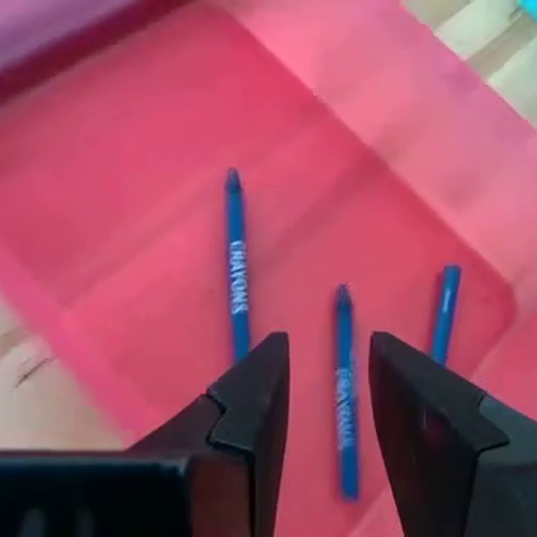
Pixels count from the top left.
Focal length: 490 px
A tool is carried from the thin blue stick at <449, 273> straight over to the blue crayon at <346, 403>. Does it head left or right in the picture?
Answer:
left
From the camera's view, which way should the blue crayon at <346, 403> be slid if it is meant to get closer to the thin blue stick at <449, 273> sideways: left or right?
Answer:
right
